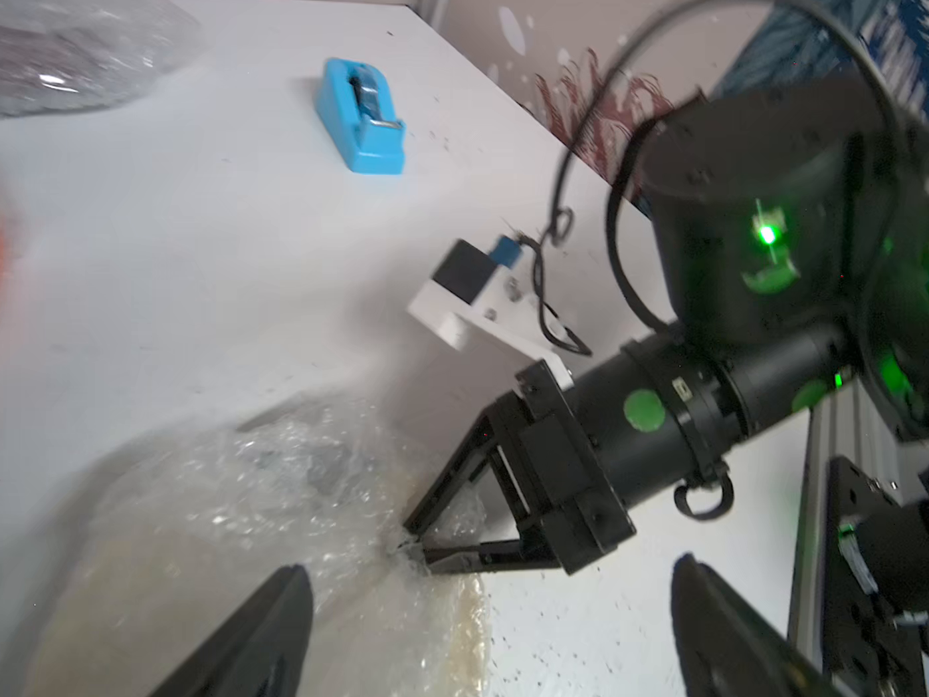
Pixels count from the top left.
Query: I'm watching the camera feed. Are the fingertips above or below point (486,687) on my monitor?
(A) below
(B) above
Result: (B)
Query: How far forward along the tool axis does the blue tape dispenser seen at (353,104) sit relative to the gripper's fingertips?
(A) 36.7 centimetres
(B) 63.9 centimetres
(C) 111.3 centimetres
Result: (A)
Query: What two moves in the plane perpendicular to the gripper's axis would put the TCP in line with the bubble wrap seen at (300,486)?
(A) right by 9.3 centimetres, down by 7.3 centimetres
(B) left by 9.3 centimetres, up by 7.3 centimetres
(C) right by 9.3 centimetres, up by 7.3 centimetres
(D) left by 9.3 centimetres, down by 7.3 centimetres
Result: (D)
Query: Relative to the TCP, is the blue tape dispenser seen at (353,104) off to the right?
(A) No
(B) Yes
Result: (A)
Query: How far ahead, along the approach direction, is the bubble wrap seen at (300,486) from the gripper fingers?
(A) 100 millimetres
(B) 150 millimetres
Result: (A)
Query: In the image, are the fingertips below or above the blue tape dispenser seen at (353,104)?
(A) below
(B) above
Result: (A)
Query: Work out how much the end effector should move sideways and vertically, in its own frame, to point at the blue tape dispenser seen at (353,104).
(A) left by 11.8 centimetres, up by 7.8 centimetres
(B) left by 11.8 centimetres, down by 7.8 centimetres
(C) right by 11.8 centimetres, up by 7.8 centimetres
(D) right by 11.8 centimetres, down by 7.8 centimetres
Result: (A)
